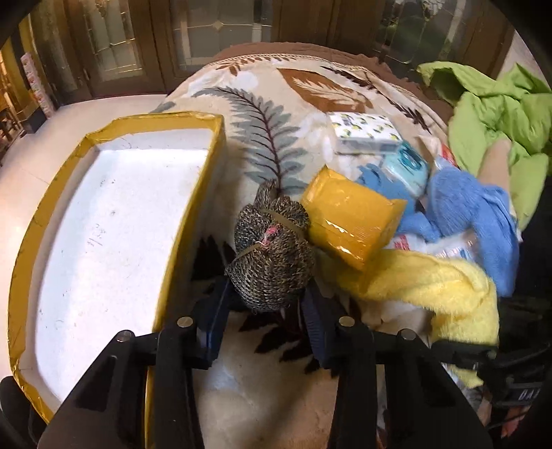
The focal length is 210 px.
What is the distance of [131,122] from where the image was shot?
15.6 centimetres

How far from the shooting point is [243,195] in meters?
0.172

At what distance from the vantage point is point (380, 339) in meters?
0.068

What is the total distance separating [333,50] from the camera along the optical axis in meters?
0.338

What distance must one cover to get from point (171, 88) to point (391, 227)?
52.41 inches

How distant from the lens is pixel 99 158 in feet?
0.609

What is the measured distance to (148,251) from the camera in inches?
5.70

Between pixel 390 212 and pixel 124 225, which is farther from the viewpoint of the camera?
pixel 124 225

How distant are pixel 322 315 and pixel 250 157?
15.4 centimetres

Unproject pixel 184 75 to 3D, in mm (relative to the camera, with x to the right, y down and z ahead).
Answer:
(-450, -828, 890)

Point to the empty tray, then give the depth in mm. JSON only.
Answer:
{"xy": [193, 221], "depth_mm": 118}

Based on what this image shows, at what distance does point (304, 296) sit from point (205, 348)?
2.25 inches

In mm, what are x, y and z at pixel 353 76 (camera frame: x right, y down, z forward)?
(163, -279, 298)

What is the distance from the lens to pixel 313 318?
8.7 centimetres

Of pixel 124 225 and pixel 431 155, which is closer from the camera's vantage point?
pixel 124 225

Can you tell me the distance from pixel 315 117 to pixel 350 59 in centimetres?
28.2

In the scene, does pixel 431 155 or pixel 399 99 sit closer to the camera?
pixel 431 155

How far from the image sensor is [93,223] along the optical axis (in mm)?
152
